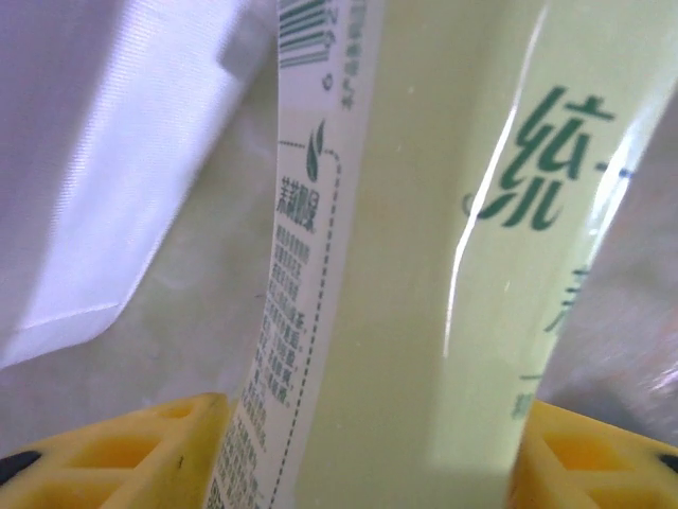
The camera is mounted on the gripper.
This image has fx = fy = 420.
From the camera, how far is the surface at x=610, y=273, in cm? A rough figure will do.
18 cm

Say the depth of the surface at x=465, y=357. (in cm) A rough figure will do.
5 cm

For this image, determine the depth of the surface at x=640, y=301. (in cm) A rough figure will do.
18 cm

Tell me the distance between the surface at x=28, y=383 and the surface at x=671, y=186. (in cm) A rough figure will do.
35 cm

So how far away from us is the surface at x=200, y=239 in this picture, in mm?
216 mm

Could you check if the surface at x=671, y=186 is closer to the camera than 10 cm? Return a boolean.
False

